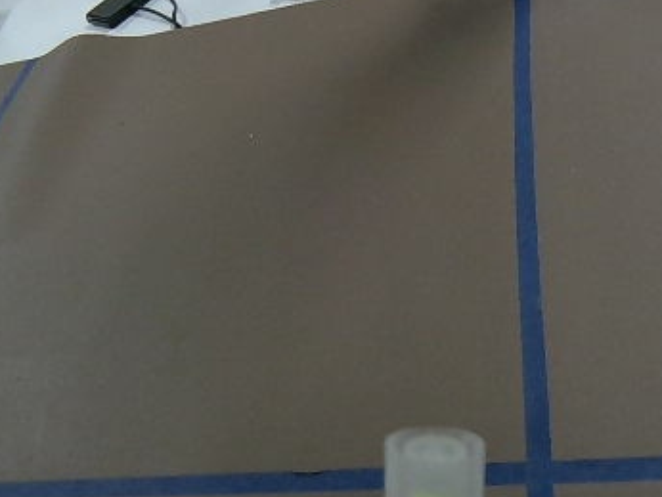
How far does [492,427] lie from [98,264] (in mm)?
258

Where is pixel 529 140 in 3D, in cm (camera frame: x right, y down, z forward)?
(10.5, -5.7, 46.4)

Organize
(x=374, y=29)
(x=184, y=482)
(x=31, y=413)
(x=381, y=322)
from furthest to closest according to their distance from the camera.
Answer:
(x=374, y=29) > (x=31, y=413) > (x=381, y=322) > (x=184, y=482)

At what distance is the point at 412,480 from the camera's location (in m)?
0.206

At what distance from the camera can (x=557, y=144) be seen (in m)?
0.454

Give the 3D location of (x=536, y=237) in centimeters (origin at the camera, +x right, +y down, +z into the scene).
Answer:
(9.7, -0.5, 41.5)

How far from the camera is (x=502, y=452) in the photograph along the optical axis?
345mm

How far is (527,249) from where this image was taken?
41.2 centimetres

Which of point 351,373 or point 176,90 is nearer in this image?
point 351,373

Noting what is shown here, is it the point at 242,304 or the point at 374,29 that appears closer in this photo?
the point at 242,304

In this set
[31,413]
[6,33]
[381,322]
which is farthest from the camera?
[6,33]

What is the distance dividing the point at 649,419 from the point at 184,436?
20.1 cm

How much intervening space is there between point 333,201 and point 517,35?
0.160 m

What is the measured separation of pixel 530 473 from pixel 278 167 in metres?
0.249

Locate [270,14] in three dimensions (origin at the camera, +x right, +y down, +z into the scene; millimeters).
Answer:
(-44, -171, 645)

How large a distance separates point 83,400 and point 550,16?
13.69 inches

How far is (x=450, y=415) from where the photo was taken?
36.4 centimetres

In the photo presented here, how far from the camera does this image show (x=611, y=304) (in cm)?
37.6

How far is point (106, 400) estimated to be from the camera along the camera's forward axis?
0.432m

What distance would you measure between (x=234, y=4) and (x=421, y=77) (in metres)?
0.414

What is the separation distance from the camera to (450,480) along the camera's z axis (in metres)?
0.204

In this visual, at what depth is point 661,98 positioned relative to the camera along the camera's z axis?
45.3cm

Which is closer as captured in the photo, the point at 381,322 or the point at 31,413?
the point at 381,322
